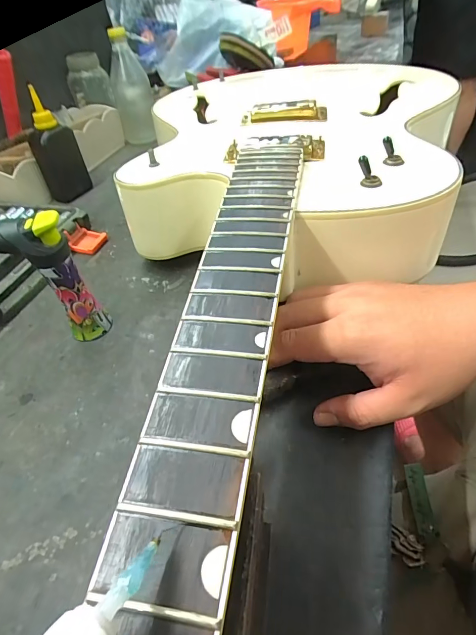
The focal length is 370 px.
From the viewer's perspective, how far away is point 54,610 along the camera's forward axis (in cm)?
20.7

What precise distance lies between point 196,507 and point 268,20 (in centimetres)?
108.2

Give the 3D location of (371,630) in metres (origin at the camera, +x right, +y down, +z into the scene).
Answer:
(0.069, 0.160, 0.192)

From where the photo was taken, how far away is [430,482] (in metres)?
0.425

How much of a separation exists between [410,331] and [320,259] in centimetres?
9.8

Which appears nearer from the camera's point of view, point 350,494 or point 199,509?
point 199,509

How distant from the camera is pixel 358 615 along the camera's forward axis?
0.195 m

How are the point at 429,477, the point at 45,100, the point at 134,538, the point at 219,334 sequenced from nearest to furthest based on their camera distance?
the point at 134,538
the point at 219,334
the point at 429,477
the point at 45,100

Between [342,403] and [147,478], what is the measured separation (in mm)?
153

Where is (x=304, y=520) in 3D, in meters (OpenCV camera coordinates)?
(0.041, 0.124, 0.228)

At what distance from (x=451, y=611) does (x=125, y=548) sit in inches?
13.54

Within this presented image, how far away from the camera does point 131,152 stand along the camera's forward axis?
0.714 metres

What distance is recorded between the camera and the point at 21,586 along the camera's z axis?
21.8 centimetres

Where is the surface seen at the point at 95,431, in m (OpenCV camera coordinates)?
(-0.109, 0.087, 0.285)

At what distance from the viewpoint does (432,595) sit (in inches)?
13.16

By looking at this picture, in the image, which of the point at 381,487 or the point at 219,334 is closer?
the point at 219,334

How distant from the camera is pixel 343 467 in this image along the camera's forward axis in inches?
9.89

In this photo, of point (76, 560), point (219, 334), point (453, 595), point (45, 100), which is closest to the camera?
point (219, 334)

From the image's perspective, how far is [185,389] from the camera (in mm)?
173

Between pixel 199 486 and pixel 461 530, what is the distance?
13.72 inches

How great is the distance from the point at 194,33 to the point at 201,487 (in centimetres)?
94.6

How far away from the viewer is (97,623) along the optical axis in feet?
0.315

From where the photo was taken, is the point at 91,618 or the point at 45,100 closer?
the point at 91,618
